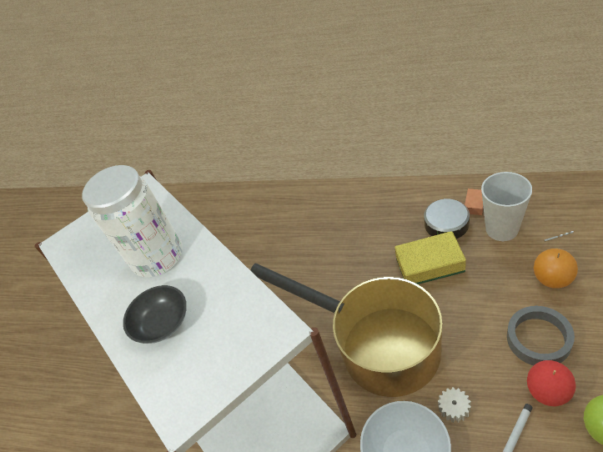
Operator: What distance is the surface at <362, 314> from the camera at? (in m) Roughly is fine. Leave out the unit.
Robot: 0.95
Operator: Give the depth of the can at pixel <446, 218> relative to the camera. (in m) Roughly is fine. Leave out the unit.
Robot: 1.03
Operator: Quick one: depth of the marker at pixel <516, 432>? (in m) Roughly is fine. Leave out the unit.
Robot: 0.77
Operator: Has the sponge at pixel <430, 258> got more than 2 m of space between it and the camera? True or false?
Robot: false
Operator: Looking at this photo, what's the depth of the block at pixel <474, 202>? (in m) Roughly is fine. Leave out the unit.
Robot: 1.06
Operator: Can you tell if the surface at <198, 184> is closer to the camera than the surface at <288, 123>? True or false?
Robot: true
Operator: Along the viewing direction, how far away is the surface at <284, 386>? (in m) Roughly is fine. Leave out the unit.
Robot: 0.89
